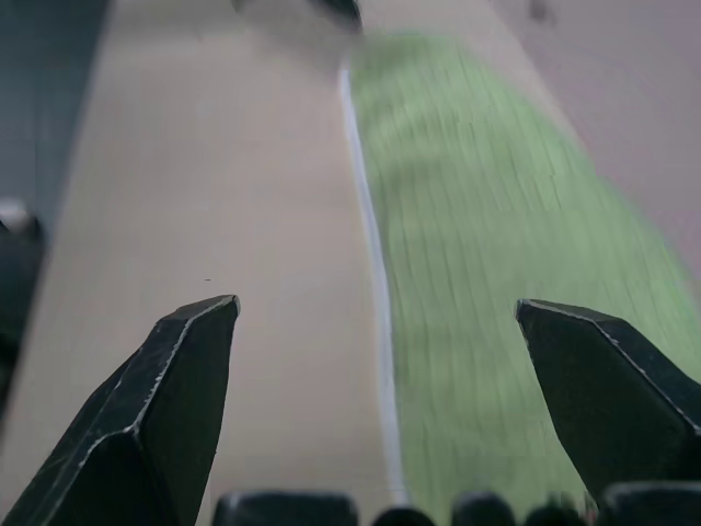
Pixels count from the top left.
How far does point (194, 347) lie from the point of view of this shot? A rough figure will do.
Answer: Roughly 0.07 meters.
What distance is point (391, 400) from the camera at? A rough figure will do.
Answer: Roughly 0.22 meters.
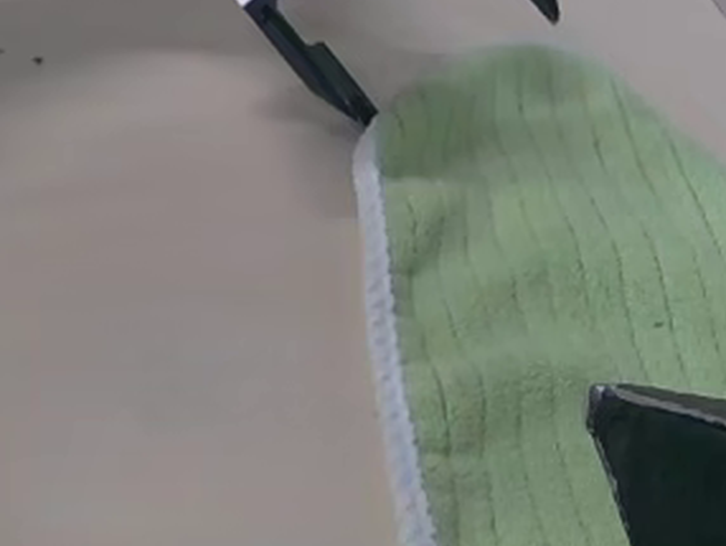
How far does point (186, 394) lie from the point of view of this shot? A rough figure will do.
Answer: Roughly 0.29 meters.
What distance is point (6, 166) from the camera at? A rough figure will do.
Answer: Roughly 0.34 meters.
